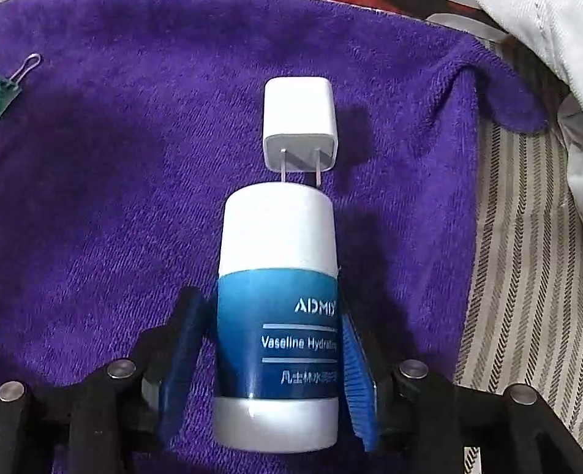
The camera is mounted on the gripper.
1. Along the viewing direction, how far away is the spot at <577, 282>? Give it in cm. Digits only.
13
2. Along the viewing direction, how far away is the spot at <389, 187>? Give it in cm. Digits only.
15
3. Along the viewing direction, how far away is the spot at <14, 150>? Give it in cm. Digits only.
16
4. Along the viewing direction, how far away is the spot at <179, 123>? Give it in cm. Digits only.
16
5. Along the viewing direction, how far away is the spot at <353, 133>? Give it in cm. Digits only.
15
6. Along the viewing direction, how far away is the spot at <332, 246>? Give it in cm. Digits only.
11
